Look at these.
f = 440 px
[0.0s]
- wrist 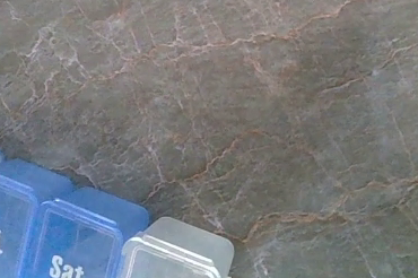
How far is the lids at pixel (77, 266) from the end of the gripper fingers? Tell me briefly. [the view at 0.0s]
I'd put it at 5.2 cm.

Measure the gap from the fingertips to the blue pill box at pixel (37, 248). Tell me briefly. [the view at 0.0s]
I estimate 6.3 cm.

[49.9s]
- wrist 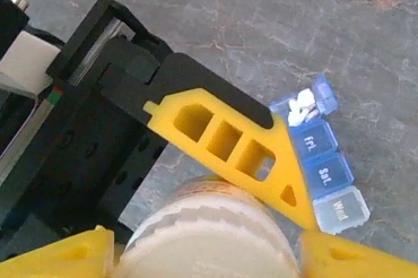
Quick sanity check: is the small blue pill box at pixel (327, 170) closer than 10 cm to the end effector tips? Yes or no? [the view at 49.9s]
No.

